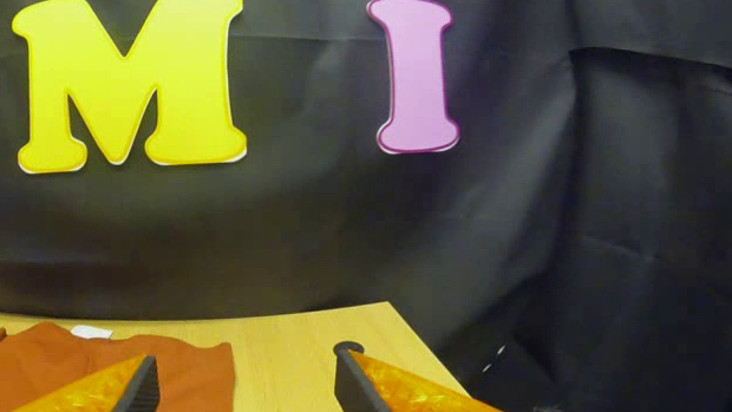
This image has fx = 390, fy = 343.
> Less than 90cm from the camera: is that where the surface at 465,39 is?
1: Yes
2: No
1
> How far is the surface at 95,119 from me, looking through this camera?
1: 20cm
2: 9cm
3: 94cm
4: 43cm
4
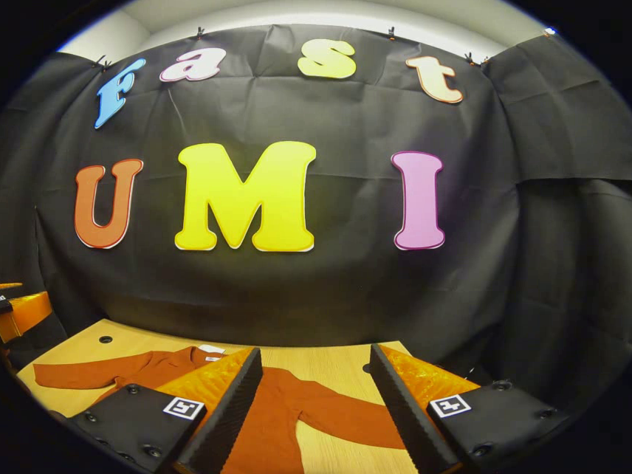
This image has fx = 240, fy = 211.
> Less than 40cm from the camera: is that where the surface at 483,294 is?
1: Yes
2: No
2
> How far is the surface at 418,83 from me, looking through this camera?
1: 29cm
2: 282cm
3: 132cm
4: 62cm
4
